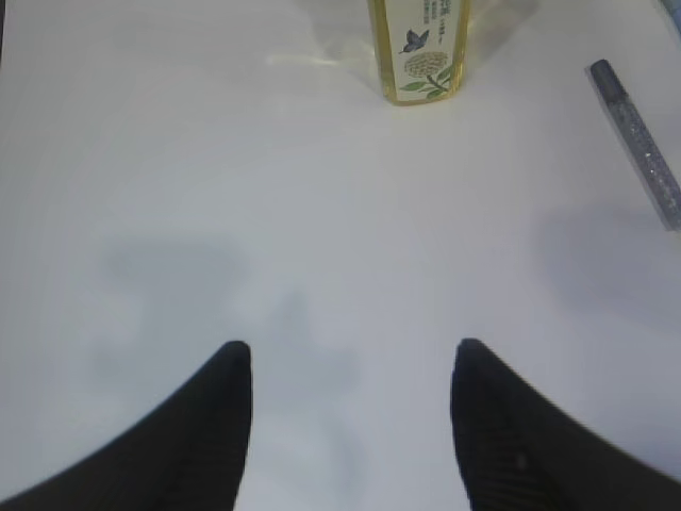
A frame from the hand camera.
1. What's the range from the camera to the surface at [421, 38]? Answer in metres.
Close to 0.329m.
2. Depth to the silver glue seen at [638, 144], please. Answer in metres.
The silver glue seen at [638, 144] sits about 0.353m away.
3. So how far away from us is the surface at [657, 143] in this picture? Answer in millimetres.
About 359mm from the camera.
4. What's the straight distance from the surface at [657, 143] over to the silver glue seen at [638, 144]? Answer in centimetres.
Roughly 1.7cm.
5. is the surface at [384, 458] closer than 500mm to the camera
yes
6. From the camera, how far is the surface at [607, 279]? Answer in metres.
It's about 0.336m away.
